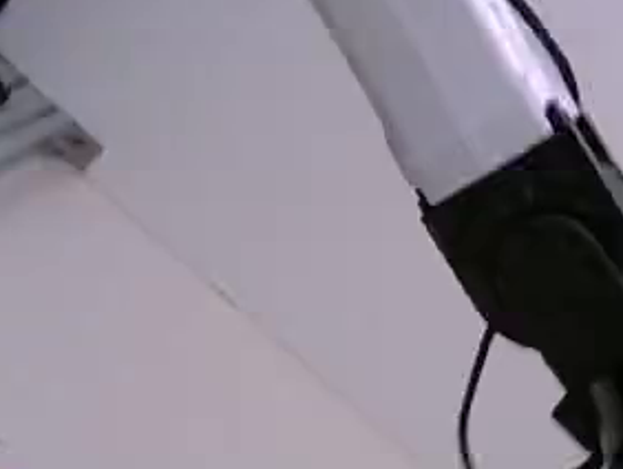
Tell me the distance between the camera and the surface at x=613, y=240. 25.8 centimeters.
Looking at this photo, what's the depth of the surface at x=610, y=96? 80.1 centimeters.
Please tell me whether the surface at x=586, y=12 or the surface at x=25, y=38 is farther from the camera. The surface at x=25, y=38.
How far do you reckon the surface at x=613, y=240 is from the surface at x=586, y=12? 58.4 centimeters.
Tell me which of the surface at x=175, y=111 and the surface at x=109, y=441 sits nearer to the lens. The surface at x=109, y=441.
